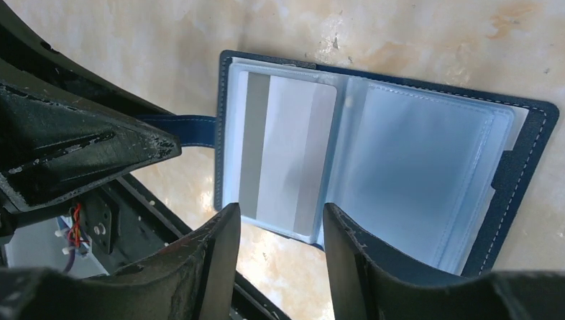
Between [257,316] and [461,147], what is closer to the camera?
[461,147]

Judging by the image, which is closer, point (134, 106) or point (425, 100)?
point (425, 100)

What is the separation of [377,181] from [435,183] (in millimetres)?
26

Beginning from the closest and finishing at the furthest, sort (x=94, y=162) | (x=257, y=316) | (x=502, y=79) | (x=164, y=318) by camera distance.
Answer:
(x=164, y=318)
(x=502, y=79)
(x=94, y=162)
(x=257, y=316)

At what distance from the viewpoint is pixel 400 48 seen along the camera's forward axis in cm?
13.9

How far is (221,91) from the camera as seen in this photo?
0.181 m

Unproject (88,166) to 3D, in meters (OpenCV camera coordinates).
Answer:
(-0.104, 0.004, 0.167)

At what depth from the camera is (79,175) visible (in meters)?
0.168

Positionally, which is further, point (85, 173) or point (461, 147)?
point (85, 173)

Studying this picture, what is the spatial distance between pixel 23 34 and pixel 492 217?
9.36 inches

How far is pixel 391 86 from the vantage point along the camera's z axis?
13.9cm

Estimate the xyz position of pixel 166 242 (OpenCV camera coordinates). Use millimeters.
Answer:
(-109, 78, 292)

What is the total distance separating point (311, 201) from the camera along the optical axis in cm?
17.2

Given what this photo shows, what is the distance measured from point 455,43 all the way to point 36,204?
214 millimetres

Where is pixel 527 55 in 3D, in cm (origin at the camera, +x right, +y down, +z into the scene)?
(9.1, -3.9, 11.3)

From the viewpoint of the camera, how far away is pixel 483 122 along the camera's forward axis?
4.67 inches

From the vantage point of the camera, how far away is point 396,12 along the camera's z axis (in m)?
0.137

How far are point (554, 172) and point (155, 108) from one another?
20.0 cm

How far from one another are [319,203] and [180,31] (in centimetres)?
15.5

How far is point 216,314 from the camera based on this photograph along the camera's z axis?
0.096 meters

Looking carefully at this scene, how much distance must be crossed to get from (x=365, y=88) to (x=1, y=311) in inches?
5.53

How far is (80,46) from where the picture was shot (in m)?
0.308

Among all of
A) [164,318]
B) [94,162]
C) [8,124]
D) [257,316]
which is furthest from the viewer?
[257,316]
